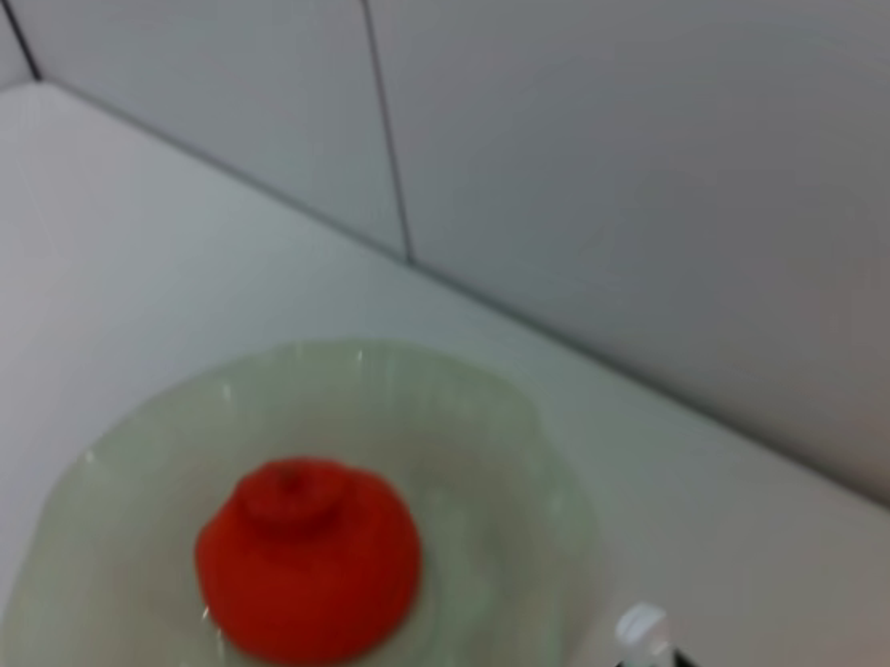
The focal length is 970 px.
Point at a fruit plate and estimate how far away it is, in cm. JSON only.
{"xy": [481, 402], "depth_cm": 42.6}
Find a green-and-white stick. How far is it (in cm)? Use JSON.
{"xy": [645, 656], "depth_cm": 25.8}
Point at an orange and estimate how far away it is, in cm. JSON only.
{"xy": [309, 560], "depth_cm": 36.4}
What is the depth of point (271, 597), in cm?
36.2
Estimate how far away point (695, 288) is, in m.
0.431
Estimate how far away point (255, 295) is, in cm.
55.7
